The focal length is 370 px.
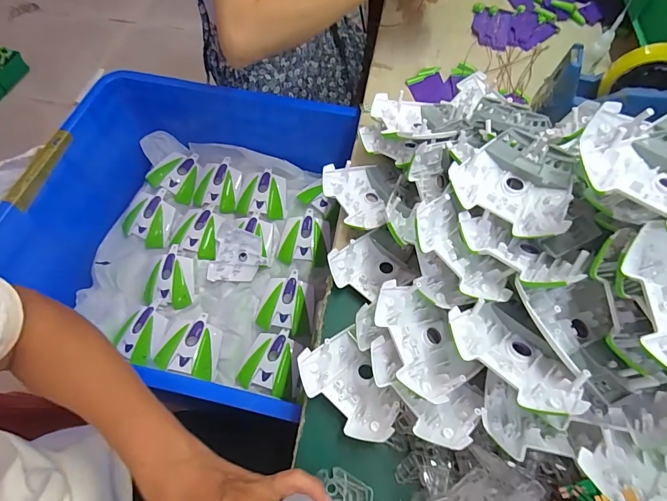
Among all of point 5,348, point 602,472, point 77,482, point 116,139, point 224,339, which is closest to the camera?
point 602,472

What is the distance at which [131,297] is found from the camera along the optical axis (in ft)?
2.079

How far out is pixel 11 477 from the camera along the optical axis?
29.4cm

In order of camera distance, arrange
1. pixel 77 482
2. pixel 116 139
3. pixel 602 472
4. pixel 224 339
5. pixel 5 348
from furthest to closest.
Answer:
pixel 116 139 > pixel 224 339 > pixel 77 482 > pixel 5 348 > pixel 602 472

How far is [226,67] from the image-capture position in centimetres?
71.1

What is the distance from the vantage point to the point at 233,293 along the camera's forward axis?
0.631 metres

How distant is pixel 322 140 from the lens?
2.337ft

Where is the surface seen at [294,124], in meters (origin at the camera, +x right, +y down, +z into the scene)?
(-0.072, -0.235, 0.691)

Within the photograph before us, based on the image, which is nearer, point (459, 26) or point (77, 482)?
point (77, 482)

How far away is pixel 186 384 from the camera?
416 millimetres

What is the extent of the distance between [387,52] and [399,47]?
0.022 metres

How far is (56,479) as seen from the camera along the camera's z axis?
340 millimetres

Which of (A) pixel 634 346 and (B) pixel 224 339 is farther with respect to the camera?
(B) pixel 224 339

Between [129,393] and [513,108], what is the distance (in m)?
0.515

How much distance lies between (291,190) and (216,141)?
184 millimetres

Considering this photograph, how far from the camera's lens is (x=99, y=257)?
67.1cm

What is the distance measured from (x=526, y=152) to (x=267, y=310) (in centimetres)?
44.1

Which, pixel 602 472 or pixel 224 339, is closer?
pixel 602 472

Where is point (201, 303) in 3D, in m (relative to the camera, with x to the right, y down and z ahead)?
(-0.223, 0.089, 0.627)

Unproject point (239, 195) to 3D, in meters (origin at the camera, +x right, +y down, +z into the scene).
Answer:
(-0.184, -0.107, 0.722)

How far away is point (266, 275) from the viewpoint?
2.148ft

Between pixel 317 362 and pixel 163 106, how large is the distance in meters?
0.628

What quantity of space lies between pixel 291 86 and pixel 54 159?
40.9cm
